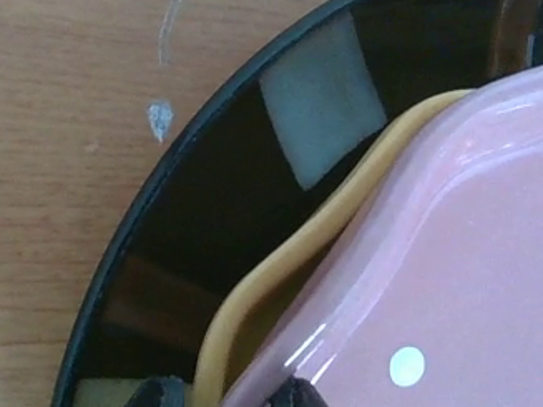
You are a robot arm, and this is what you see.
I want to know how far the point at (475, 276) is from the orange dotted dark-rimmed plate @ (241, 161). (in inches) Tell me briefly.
approx 1.6 inches
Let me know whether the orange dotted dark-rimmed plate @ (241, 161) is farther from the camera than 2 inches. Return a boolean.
True
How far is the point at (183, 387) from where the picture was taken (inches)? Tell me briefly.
About 3.5 inches from the camera.
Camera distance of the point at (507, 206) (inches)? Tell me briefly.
Roughly 4.2 inches from the viewpoint.
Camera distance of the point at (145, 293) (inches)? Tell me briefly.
Close to 4.1 inches.
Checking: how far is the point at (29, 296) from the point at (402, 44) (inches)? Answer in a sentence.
My estimate is 3.4 inches.
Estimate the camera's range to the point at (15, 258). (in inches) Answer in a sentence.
It's 4.9 inches away.
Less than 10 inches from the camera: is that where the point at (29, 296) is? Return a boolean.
True
